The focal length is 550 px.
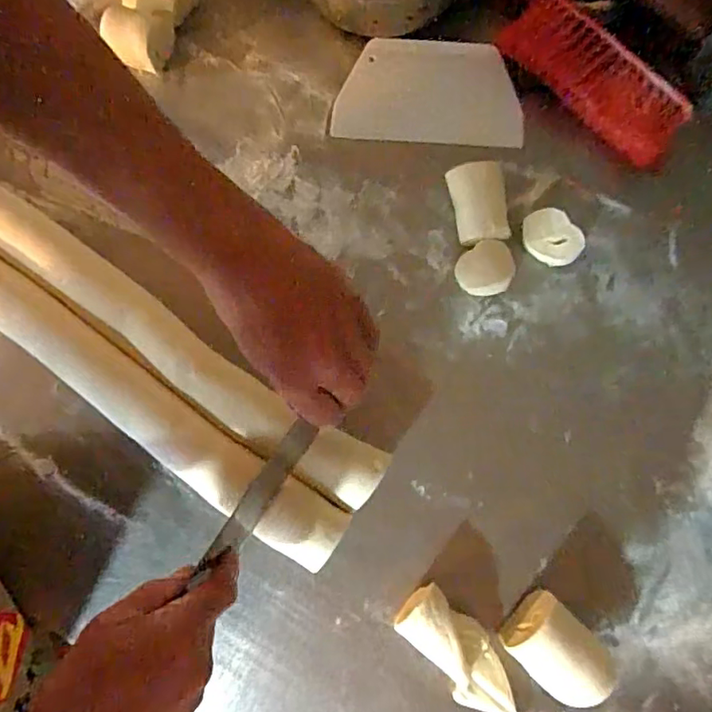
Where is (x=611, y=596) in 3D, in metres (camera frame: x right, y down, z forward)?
(0.203, 0.191, 0.446)

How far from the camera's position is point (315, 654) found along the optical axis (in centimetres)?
43.8

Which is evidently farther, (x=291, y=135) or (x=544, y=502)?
(x=291, y=135)

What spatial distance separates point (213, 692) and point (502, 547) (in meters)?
0.251

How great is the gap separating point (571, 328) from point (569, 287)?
4.0 centimetres

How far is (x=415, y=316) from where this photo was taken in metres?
0.497

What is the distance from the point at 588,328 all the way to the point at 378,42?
0.358 meters

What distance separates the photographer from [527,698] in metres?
0.431

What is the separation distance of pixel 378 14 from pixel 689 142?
32.5cm

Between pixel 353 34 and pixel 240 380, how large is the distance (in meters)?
0.377

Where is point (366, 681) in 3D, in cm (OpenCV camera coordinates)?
(0.8, 25.0, 43.2)

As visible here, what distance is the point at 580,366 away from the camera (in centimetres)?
48.2

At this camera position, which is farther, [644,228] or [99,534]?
[644,228]

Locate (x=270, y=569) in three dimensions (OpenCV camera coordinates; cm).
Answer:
(-6.9, 17.3, 45.1)

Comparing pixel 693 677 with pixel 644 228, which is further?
pixel 644 228

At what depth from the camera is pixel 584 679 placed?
401mm

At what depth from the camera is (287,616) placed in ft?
1.452

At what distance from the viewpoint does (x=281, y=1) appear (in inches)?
21.35

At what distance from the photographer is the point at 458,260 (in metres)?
0.500

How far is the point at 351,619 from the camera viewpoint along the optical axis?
44.2 centimetres

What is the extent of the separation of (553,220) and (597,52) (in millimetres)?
172
